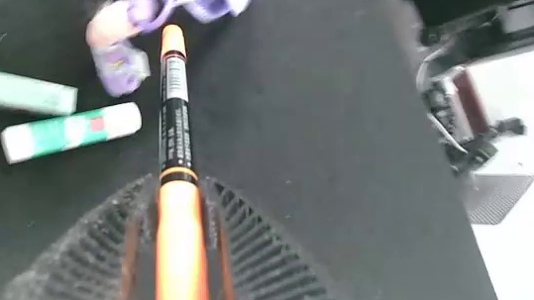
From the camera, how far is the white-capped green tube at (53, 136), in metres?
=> The camera is 0.279 m from the white-capped green tube at (53, 136).
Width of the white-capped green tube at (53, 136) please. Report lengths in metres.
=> It's about 0.020 m across.
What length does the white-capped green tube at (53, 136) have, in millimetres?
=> About 89 mm, I think.
